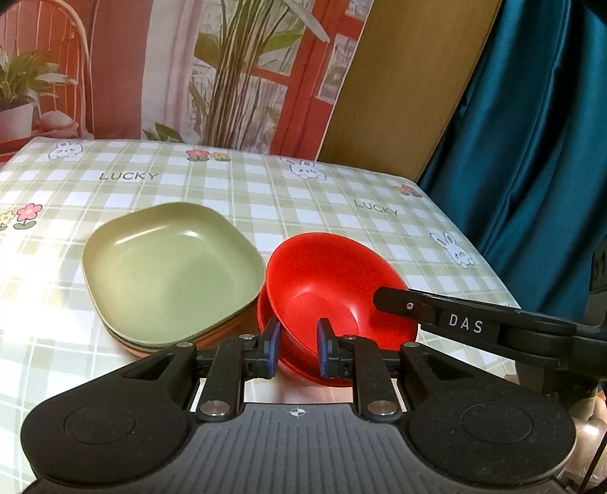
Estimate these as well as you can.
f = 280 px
How far away from the viewer does the surface at (516, 91) sit in inches? Just the number.
16.3
Estimate the camera's range to the surface at (404, 293). (Unit: inches) Just the number.
6.9
The surface at (141, 179) closer than 20 in to the lens? (Y/N)
Y
Could you figure out which of the surface at (330, 148) and the surface at (213, 198) is farther away?
surface at (330, 148)
What's the distance to the surface at (151, 100) from the camera position in inches? Just the number.
16.9
